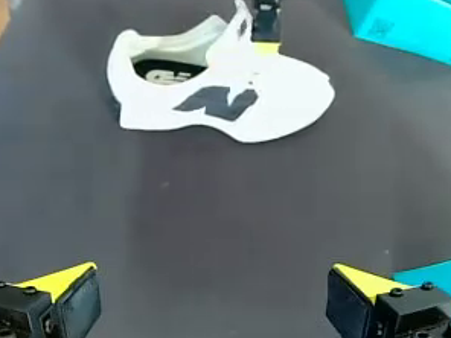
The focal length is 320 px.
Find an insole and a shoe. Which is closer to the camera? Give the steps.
Insole: at (157, 72), depth ≈ 39.4 cm
Shoe: at (201, 76), depth ≈ 33.4 cm
Depths: 33.4 < 39.4
Closer: shoe
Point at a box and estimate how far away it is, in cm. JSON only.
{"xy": [435, 19], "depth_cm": 43.7}
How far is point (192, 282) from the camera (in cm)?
33.7
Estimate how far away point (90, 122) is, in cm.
40.6
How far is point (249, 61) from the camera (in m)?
0.322
